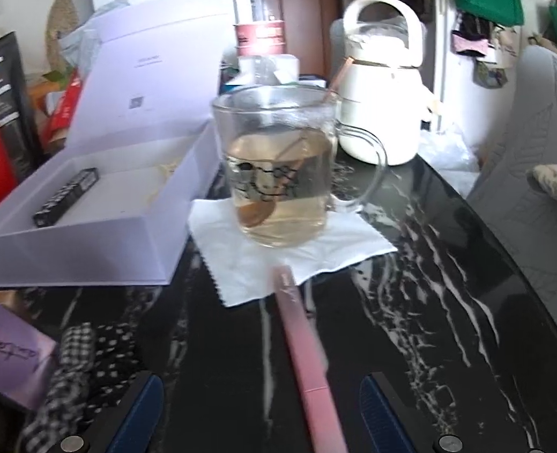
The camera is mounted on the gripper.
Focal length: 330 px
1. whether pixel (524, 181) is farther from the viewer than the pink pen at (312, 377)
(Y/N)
Y
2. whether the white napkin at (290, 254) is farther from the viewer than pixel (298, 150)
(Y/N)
Y
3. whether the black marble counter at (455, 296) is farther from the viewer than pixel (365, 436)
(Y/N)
Y
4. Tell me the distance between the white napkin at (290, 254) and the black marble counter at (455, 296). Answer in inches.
4.9in
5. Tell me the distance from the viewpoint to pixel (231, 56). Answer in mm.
535mm
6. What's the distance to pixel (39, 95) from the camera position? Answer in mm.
523mm
